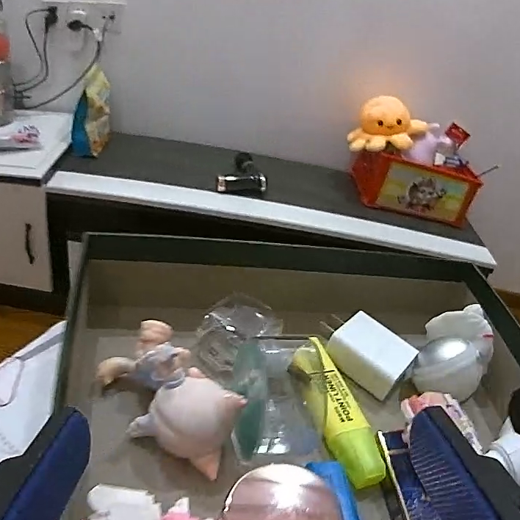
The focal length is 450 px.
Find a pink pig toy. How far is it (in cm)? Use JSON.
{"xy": [192, 416], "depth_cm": 19.5}
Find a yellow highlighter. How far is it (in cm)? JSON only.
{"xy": [336, 413], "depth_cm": 23.7}
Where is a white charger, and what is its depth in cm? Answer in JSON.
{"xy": [368, 353], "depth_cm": 26.5}
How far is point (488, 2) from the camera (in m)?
0.980
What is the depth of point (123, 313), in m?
0.277
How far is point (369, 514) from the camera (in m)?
0.207
